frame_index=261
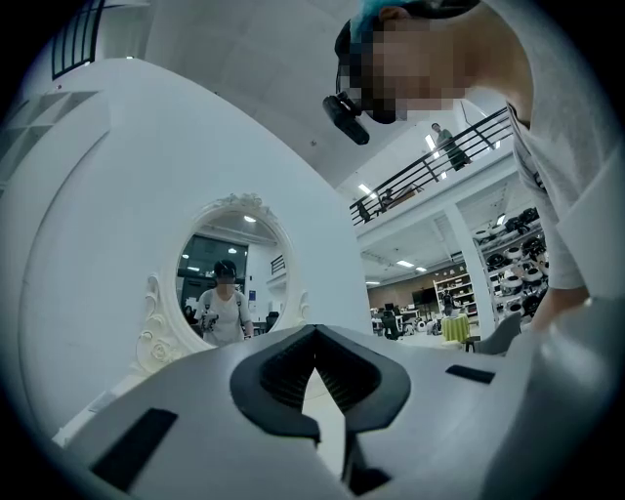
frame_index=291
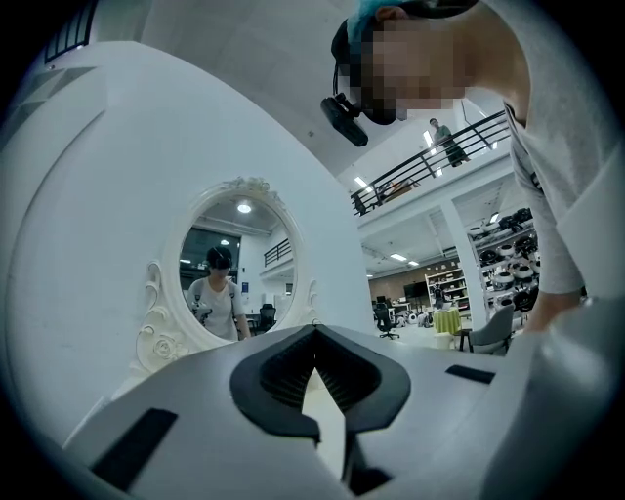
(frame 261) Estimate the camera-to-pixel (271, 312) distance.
56.8 cm.
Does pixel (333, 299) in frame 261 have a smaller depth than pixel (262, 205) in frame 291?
Nope.
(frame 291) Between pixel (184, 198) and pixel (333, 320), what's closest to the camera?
Pixel (184, 198).
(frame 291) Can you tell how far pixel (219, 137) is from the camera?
54.1 cm.
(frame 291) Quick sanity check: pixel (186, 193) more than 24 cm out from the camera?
Yep.
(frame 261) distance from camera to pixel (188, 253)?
43.9 cm.
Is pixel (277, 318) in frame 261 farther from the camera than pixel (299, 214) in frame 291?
Nope.
